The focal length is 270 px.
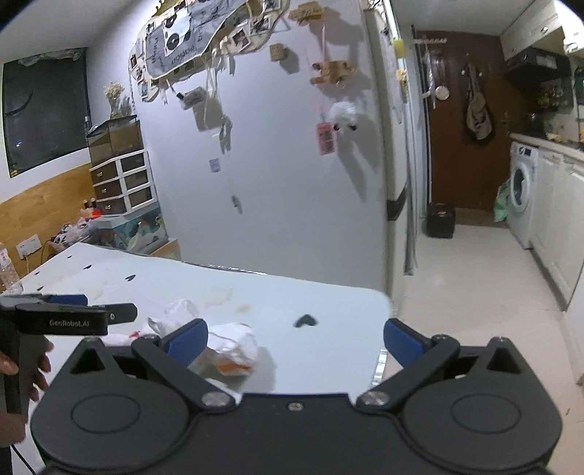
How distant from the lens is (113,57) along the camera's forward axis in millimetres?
993

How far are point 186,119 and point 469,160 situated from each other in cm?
257.8

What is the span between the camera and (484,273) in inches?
60.76

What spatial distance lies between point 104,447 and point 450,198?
3.04 metres

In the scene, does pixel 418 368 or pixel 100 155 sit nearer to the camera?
pixel 418 368

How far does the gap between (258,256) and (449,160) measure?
228.6cm

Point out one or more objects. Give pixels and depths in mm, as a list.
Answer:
- tiled floor (475, 285): 1457 mm

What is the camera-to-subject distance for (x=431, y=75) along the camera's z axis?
6.235ft

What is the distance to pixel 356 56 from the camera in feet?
2.12

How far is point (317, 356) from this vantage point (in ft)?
0.92

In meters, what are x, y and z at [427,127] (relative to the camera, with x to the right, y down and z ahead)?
(1.256, -1.227, 2.225)

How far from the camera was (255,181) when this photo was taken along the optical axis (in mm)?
1006

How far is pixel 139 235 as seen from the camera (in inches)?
48.44

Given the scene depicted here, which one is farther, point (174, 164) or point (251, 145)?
point (174, 164)

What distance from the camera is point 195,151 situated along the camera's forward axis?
1.06 metres

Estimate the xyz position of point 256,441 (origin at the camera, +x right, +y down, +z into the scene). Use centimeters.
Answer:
(-0.8, 3.6, 4.3)

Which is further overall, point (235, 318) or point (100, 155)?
point (100, 155)

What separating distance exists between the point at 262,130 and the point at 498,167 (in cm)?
254.6
